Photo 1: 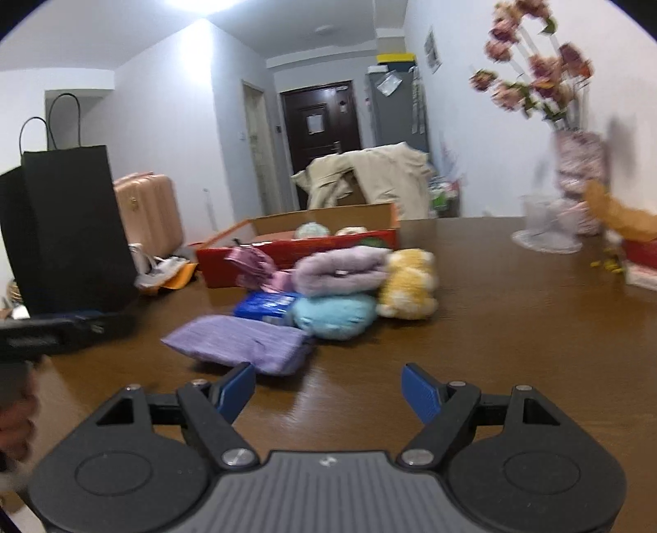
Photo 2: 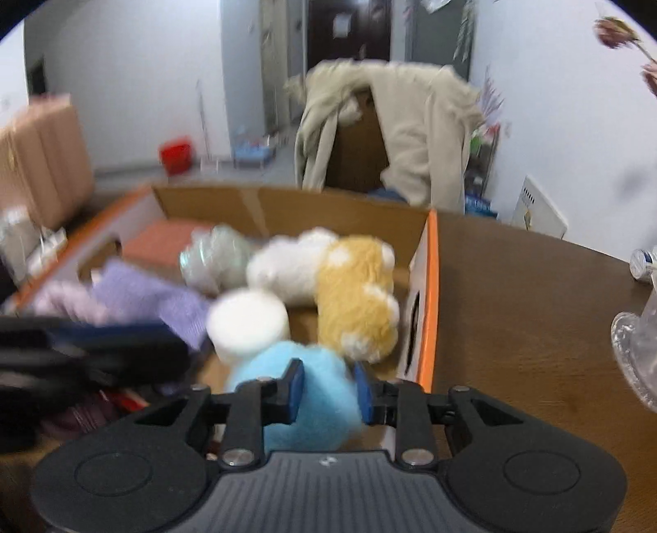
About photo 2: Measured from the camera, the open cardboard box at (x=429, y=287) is eighteen centimetres away.
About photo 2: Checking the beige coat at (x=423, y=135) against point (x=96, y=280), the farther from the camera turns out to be the beige coat at (x=423, y=135).
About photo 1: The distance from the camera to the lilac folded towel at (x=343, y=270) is thirty-one centimetres.
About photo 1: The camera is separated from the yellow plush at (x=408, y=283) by thirty-one centimetres.
